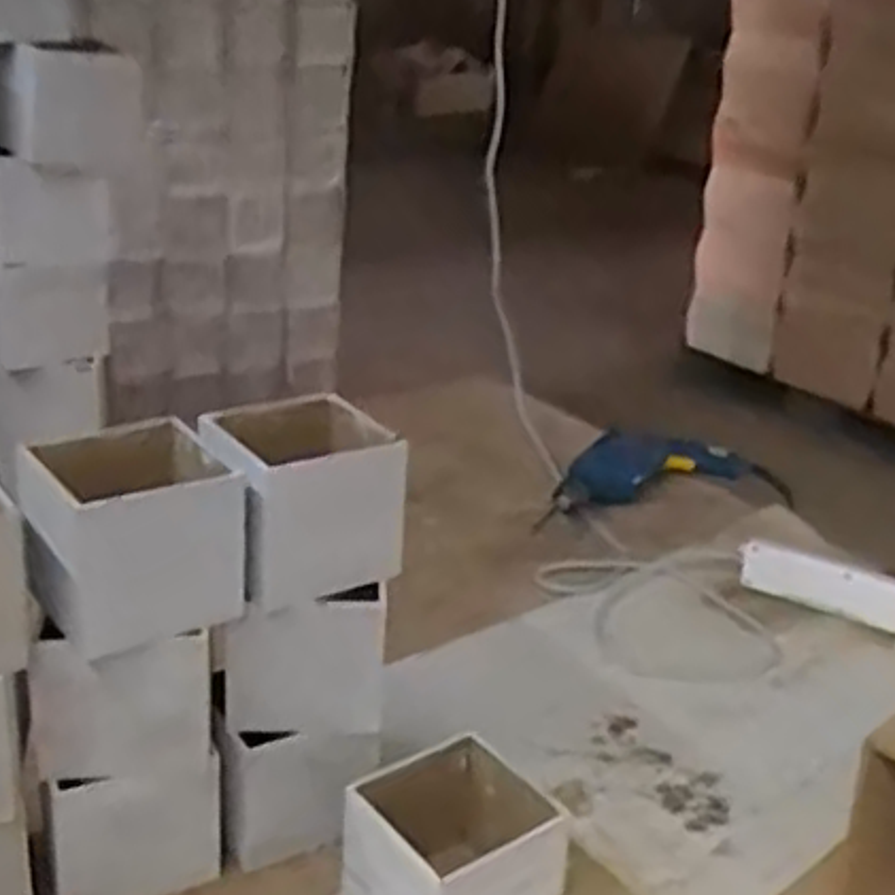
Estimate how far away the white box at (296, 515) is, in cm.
89.4
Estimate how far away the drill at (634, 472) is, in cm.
162.1
